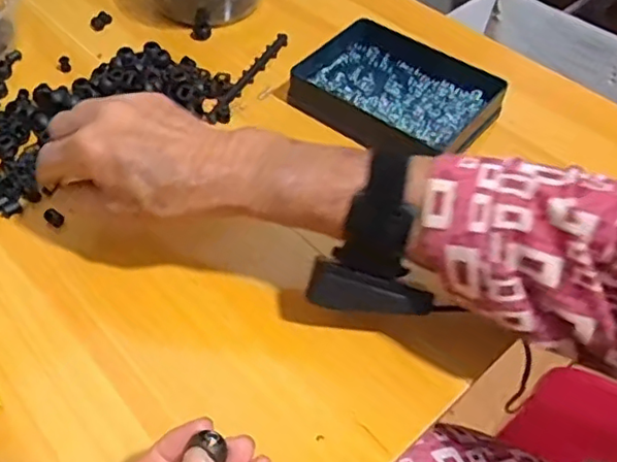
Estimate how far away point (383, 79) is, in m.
0.510
